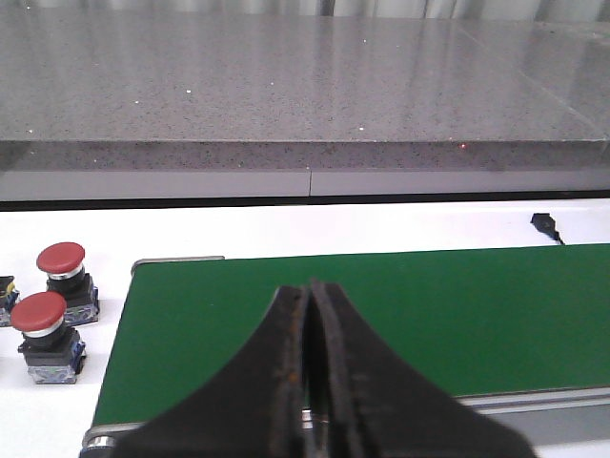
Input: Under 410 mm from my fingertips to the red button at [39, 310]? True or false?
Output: true
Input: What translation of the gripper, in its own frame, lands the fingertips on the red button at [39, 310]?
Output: left: 197 mm; down: 125 mm; forward: 214 mm
